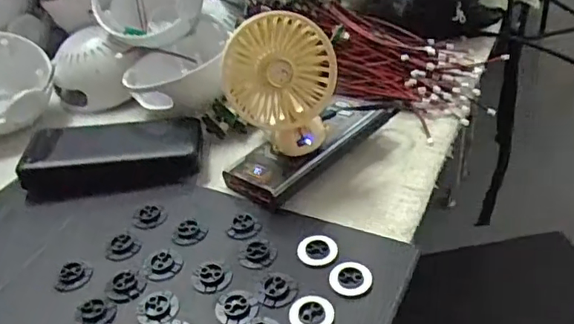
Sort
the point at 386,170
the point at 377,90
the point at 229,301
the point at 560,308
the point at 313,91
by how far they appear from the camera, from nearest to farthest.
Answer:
the point at 229,301, the point at 313,91, the point at 386,170, the point at 377,90, the point at 560,308

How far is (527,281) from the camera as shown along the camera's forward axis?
0.935 m

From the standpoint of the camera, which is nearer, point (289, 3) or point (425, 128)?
point (425, 128)

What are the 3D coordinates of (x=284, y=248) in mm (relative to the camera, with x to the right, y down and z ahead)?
(-2, 63, 408)

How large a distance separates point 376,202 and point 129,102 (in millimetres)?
267

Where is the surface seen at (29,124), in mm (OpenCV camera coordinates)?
(-251, -37, 545)

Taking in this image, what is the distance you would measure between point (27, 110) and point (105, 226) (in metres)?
0.175

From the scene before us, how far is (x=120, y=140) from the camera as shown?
1.592 feet

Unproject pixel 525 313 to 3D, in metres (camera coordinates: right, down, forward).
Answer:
(0.376, 0.238, 0.876)

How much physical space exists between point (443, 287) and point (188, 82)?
0.619 meters

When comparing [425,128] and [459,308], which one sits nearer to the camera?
[425,128]

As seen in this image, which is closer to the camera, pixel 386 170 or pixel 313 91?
pixel 313 91

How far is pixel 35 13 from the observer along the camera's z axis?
627 millimetres

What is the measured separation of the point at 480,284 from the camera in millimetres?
936

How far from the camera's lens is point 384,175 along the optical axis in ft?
1.589

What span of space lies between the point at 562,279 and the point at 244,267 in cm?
73.4

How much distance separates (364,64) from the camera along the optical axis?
576 millimetres

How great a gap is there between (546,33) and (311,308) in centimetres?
206.3

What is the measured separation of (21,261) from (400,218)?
288mm

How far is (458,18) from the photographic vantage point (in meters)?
0.647

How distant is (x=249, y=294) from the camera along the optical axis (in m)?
0.377

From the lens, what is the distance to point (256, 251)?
0.408m

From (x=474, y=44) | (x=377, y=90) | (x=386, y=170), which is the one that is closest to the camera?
(x=386, y=170)
